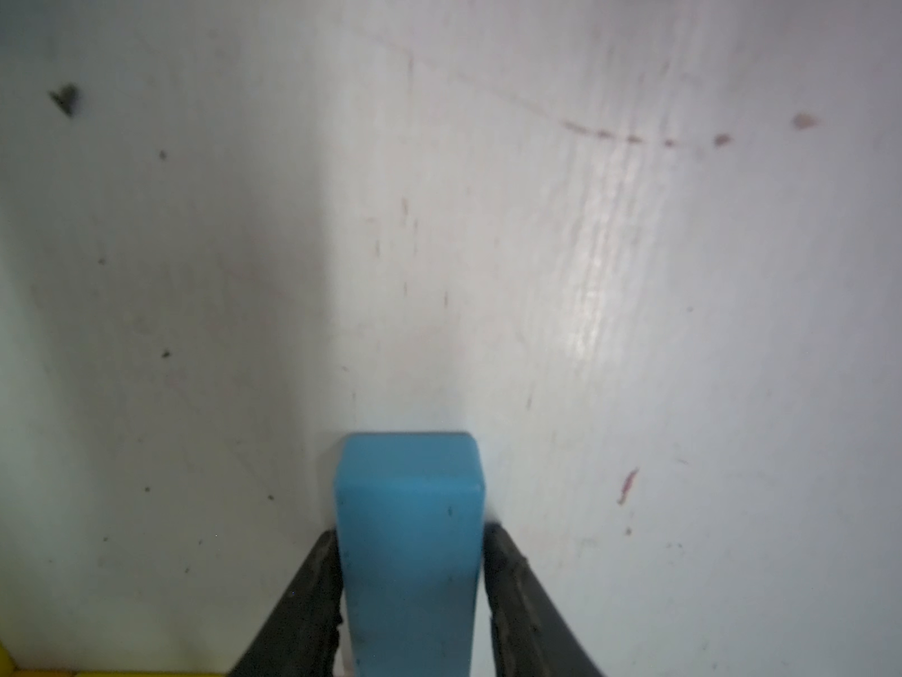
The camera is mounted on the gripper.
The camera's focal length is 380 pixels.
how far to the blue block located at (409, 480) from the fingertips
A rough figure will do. Around 3 cm.
